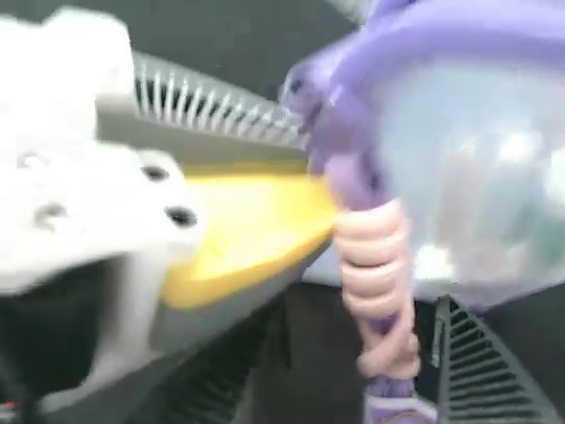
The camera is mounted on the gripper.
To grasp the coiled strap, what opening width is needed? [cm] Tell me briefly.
It measures about 1.7 cm.
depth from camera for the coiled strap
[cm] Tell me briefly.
11.0 cm, roughly.
